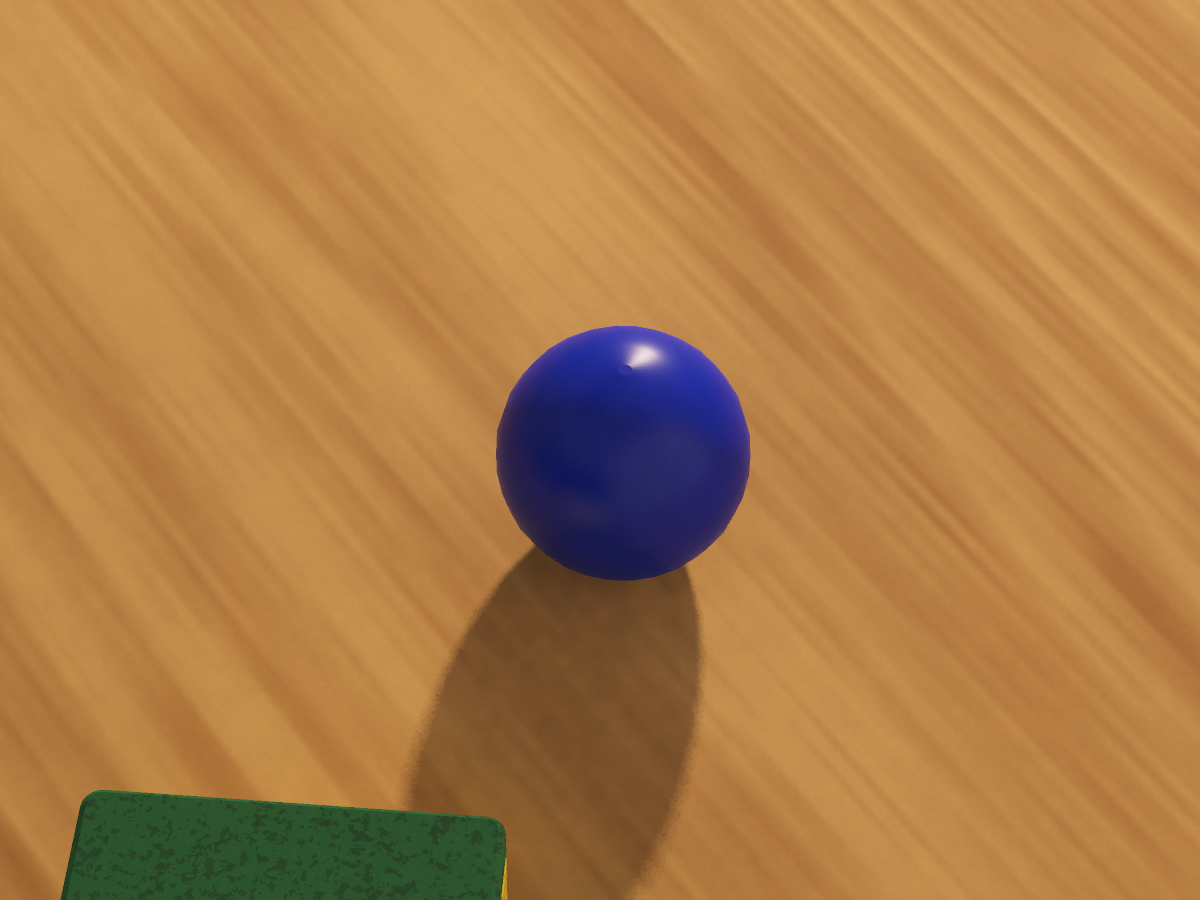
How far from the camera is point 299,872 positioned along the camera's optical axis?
429 millimetres

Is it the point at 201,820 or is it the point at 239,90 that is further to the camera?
the point at 239,90

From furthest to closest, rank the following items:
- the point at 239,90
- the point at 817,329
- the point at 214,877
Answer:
the point at 239,90 → the point at 817,329 → the point at 214,877

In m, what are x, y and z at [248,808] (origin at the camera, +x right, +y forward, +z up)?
(-0.048, 0.435, -0.049)

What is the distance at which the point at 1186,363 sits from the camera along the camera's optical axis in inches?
21.04

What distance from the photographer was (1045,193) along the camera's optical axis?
1.834 feet

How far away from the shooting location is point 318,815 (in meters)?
0.435

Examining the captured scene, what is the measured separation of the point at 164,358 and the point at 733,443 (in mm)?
106

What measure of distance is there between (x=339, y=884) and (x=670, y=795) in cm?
6.9

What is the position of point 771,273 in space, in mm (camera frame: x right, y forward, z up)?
(30, 546, 30)

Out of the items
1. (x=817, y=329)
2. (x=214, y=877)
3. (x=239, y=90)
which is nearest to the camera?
(x=214, y=877)

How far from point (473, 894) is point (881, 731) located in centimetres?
8.7

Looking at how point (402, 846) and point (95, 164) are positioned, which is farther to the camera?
point (95, 164)

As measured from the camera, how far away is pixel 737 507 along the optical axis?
49.3 centimetres

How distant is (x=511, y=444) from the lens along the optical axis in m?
0.485

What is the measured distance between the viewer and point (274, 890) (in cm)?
42.7

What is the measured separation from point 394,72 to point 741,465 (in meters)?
0.128

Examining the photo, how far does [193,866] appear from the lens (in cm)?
42.9

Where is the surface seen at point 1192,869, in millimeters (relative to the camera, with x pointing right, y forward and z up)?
(88, 472, -62)

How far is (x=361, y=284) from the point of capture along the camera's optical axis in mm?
544

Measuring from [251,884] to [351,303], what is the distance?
5.55 inches

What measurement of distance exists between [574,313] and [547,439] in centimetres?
6.5

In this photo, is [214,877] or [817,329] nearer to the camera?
[214,877]
